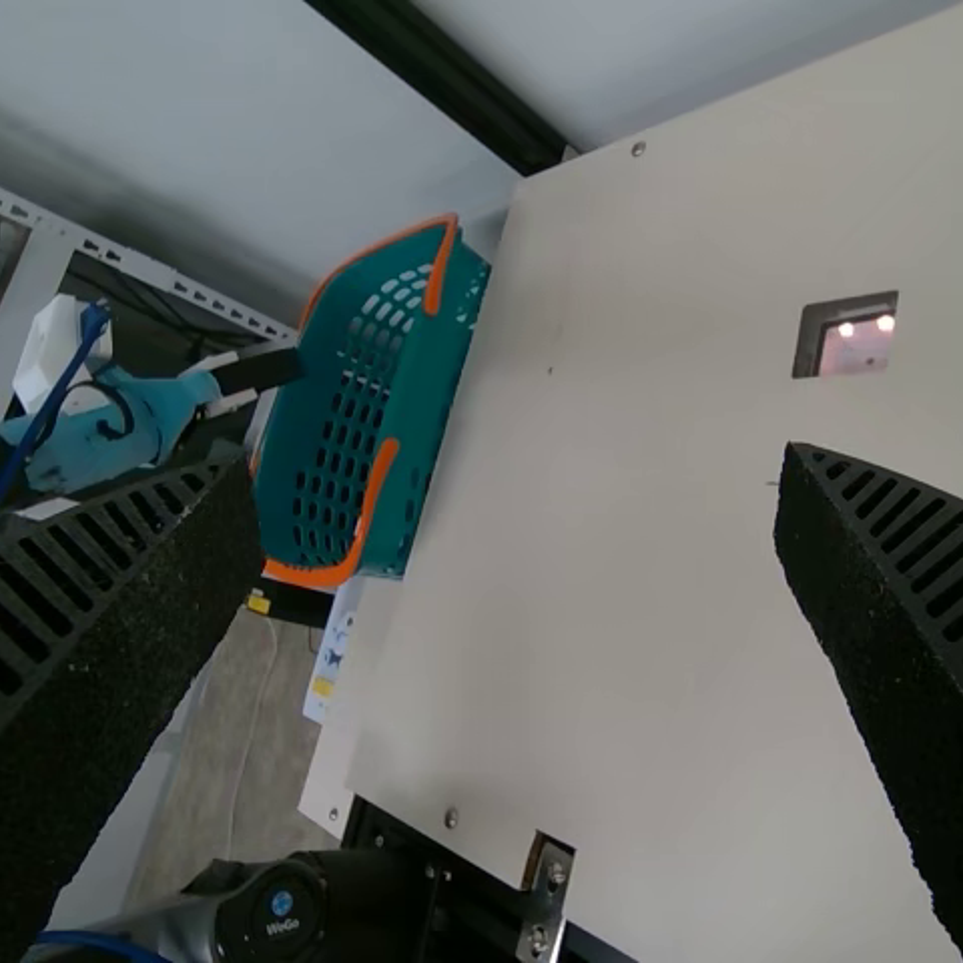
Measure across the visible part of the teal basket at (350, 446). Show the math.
Actual size ≈ 39.4 cm
Opposite edges: (310, 586), (411, 229)
Size in the image = sqrt((411 - 310)^2 + (586 - 229)^2) = 371 px
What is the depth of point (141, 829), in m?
2.530
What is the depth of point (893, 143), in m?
0.493
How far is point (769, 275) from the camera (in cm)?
53.0
